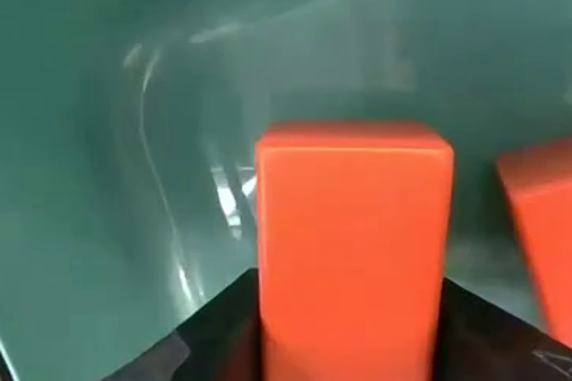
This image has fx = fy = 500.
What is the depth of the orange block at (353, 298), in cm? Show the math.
True size ≈ 2.8 cm
Edges: (261, 298), (438, 298)
Size in pixels = 438 − 261 = 177 px
Distance = focal length × true size / size in pixels = 500 × 2.8 / 177 = 7.9 cm
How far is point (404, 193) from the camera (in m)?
0.075
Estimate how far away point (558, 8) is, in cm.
9.8
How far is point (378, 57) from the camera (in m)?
0.109
